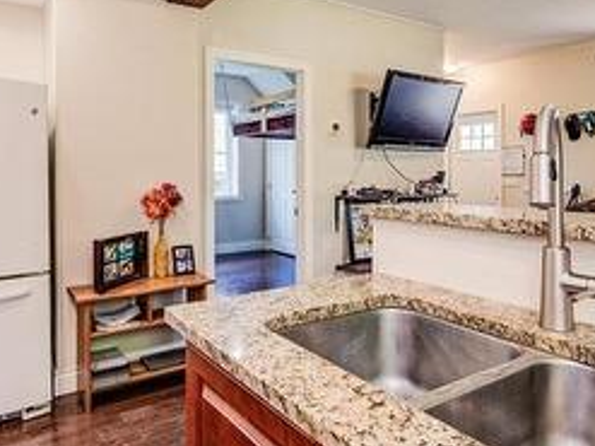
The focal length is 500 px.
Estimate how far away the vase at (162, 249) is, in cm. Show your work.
Edge pixels: (159, 220), (161, 278)
Actual size ≈ 34.3 cm
Size in the image = sqrt((161 - 159)^2 + (278 - 220)^2) = 58 px
Distance from the camera = focal length * actual size / size in the image = 500 * 34.3 / 58 = 295.7 cm
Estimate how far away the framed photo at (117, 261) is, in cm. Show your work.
Edge pixels: (145, 231), (97, 291)
Actual size ≈ 43.0 cm
Size in the image = sqrt((145 - 97)^2 + (291 - 231)^2) = 77 px
Distance from the camera = focal length * actual size / size in the image = 500 * 43.0 / 77 = 279.2 cm
